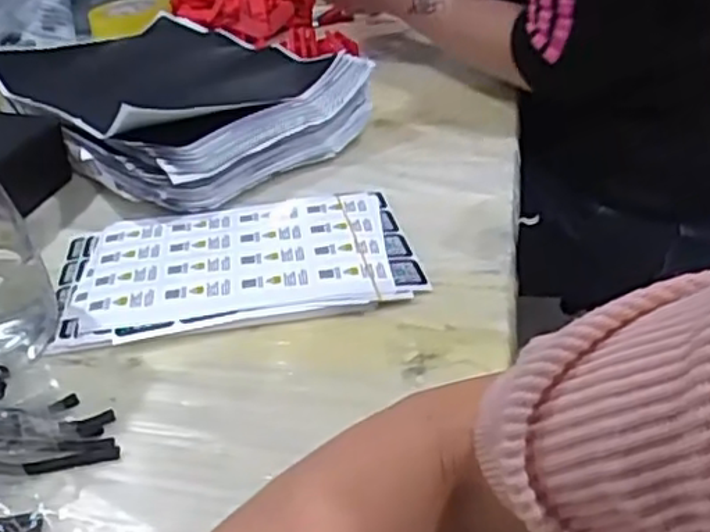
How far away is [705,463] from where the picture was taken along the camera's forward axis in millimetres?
252

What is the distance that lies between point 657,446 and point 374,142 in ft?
1.618

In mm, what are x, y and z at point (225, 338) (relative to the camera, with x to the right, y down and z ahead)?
(-83, 46, 511)

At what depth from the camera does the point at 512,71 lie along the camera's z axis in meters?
0.765

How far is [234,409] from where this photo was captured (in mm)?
458

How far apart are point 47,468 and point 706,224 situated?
2.134ft

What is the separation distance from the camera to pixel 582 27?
74.2cm

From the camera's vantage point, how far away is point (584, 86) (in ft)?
2.527

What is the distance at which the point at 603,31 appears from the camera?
0.736 m

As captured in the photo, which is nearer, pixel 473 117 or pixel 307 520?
pixel 307 520

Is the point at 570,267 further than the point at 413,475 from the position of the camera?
Yes

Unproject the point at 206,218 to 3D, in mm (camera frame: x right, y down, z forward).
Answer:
(-116, -37, 618)

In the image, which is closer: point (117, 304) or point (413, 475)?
point (413, 475)

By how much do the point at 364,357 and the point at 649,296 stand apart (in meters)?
0.219

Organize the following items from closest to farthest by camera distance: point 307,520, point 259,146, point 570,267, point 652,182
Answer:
1. point 307,520
2. point 259,146
3. point 652,182
4. point 570,267

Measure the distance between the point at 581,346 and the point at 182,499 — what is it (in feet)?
0.728

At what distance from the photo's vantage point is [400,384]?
1.550ft

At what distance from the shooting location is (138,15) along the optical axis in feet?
3.356

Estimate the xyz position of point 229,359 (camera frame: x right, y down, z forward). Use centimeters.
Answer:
(-7.8, 5.8, 49.7)

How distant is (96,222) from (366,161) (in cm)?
23.4

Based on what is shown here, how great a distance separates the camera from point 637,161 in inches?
29.49

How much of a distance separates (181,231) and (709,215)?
1.665ft

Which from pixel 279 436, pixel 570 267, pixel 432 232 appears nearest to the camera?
pixel 279 436
